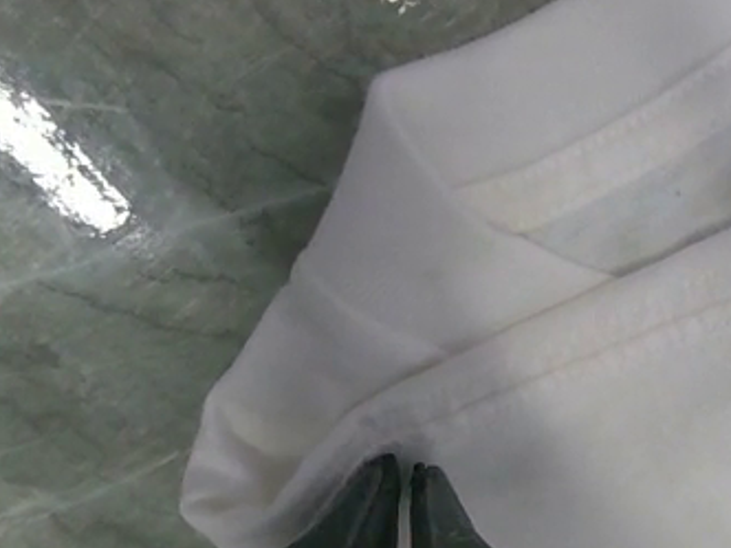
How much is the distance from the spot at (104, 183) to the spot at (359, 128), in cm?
3.8 centimetres.
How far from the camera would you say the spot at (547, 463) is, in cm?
14.6 centimetres.
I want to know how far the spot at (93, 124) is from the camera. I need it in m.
0.128 metres.
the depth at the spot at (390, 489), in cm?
12.8 centimetres.
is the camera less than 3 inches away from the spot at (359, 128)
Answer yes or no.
No.
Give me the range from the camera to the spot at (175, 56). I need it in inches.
4.9 inches.
